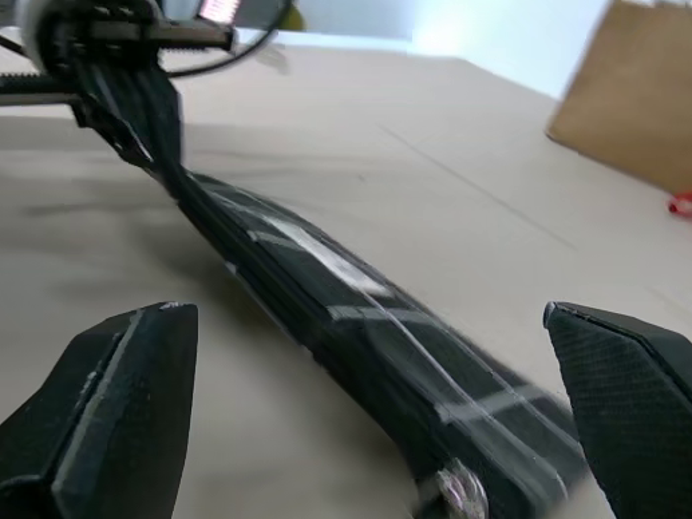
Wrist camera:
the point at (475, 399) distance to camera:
15.2 centimeters
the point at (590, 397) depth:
9.0 centimeters
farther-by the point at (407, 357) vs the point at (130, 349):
8.2 centimeters
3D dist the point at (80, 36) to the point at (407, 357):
19.1 centimeters
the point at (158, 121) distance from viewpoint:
21.0 centimeters
